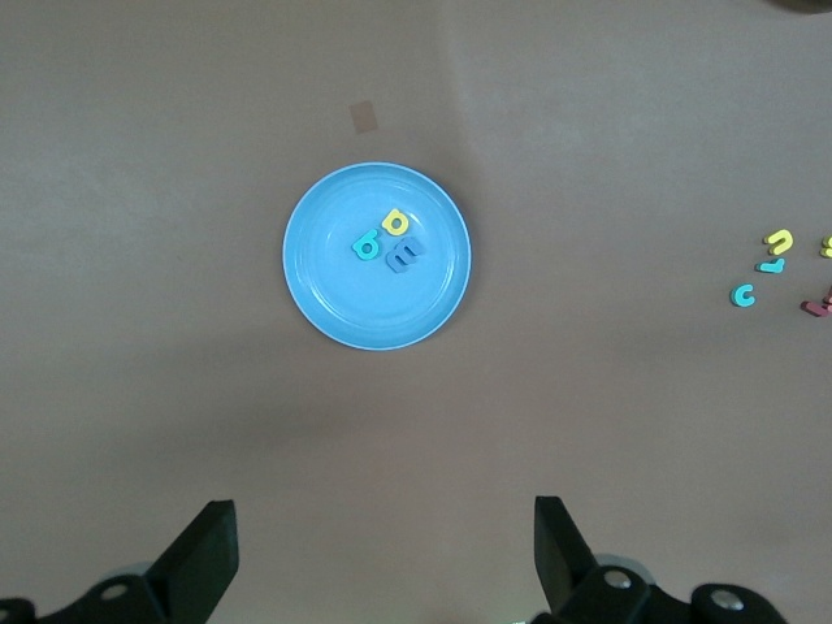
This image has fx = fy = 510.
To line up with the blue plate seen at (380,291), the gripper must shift left.
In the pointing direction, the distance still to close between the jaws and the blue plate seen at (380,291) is 40 cm.
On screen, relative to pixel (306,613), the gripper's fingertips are higher.
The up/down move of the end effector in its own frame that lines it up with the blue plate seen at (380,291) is 6 cm up.
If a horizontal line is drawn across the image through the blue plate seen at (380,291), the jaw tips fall below it.
